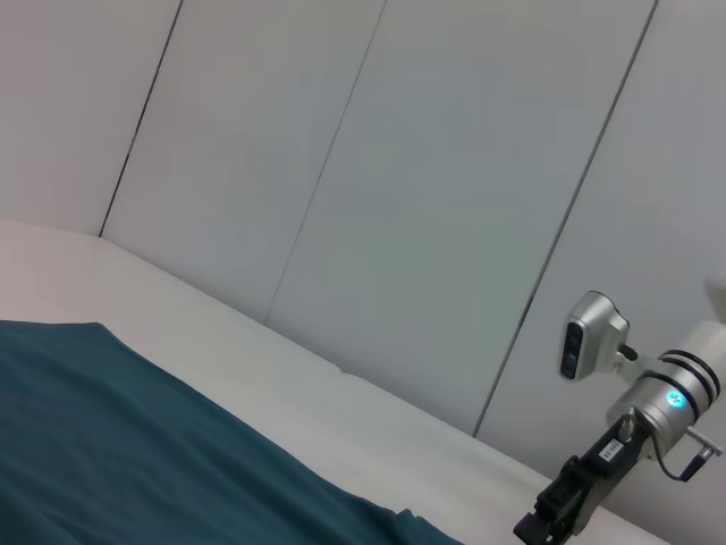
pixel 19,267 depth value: 85.4 cm
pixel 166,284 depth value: 108.7 cm
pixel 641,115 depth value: 88.1 cm
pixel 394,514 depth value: 52.1 cm
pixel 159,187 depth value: 120.3 cm
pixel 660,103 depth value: 87.2 cm
